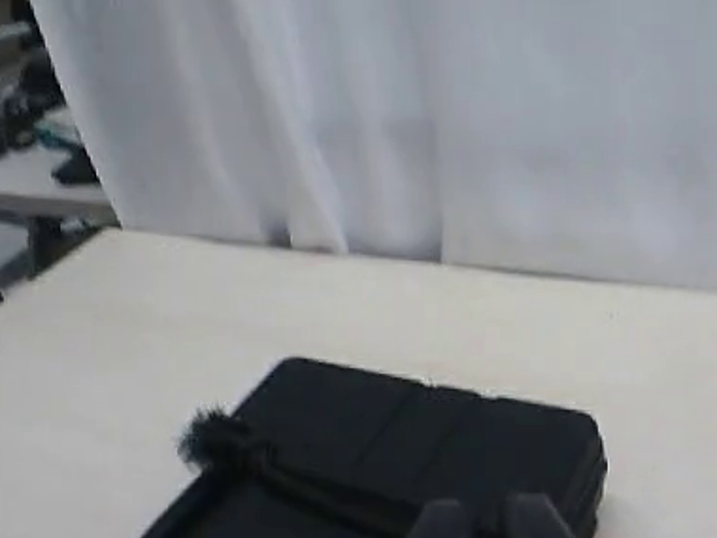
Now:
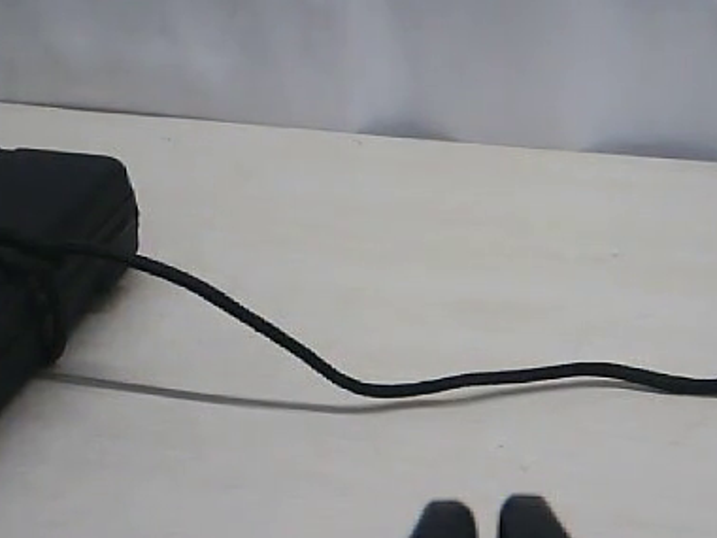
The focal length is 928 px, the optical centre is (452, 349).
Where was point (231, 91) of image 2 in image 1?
[675, 260]
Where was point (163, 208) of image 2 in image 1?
[616, 417]
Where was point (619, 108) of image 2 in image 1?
out of view
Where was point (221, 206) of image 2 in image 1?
[675, 416]
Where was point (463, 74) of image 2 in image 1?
out of view
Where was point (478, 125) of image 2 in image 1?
out of view
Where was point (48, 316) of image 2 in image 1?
out of view
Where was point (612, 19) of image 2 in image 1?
out of view
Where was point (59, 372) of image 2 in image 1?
out of view
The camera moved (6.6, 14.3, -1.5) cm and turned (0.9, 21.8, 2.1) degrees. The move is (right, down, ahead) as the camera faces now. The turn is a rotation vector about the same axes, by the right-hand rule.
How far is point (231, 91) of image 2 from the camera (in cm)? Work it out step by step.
Match in image 1: (675, 260)
Lens distortion: small
With the camera's turn undone = (675, 260) rotated by (-0.9, -21.8, -2.1) degrees = (314, 275)
Shift in y = 275 − 91 = 184 px
Pixels from centre = 275 − 349 = -74 px
Depth = (focal length × move down − pixels from centre × move ahead) ÷ shift = (928 × 14.3 − (-74) × (-1.5)) ÷ 184 = (13270.4 − 111) ÷ 184 = 13159.4 ÷ 184 = 71.5 cm
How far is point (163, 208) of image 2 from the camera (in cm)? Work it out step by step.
Match in image 1: (616, 417)
Lens distortion: small
With the camera's turn undone = (616, 417) rotated by (-0.9, -21.8, -2.1) degrees = (261, 433)
Shift in y = 433 − 208 = 225 px
Pixels from centre = 433 − 349 = 84 px
Depth = (focal length × move down − pixels from centre × move ahead) ÷ shift = (928 × 14.3 − 84 × (-1.5)) ÷ 225 = (13270.4 − (-126)) ÷ 225 = 13396.4 ÷ 225 = 59.5 cm
